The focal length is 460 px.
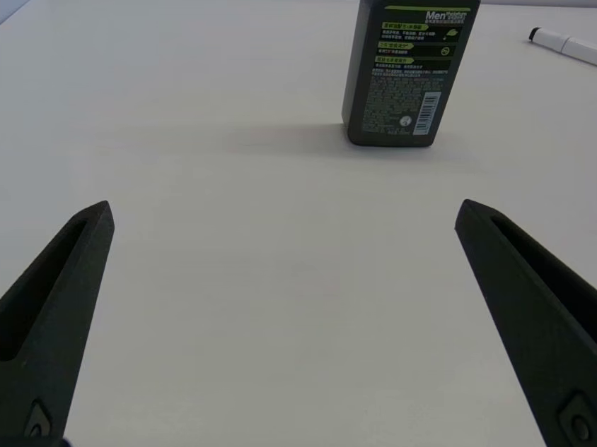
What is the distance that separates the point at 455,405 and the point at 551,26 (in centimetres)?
52.3

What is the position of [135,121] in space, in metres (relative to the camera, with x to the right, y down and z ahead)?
(-0.124, -0.078, 0.337)

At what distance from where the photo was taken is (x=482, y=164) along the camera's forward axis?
0.326 m

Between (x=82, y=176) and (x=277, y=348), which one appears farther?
(x=82, y=176)

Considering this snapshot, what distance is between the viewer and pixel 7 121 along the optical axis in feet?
1.067

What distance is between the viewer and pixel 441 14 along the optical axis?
27.5cm

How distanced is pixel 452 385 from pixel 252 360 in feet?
0.278

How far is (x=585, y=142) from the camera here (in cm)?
35.9

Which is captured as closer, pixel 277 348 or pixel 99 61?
pixel 277 348

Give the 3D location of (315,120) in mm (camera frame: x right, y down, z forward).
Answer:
(12, -79, 355)

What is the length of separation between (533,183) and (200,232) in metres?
0.218

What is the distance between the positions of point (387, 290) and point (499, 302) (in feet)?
0.421

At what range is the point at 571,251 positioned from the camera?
10.49 inches

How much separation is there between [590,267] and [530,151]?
4.50 inches

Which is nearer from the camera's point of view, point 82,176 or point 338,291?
point 338,291

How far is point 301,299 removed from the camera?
0.224 meters

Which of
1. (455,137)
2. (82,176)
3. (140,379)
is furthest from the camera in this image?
(455,137)

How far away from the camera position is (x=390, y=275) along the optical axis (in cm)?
24.1

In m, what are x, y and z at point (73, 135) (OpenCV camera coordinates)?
(-0.163, -0.063, 0.317)

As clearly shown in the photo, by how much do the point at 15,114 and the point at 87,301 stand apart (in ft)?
1.010

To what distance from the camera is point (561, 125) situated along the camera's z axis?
0.376 m

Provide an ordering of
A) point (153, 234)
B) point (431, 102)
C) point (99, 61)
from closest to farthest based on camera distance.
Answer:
point (153, 234), point (431, 102), point (99, 61)

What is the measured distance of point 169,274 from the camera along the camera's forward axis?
0.228 metres
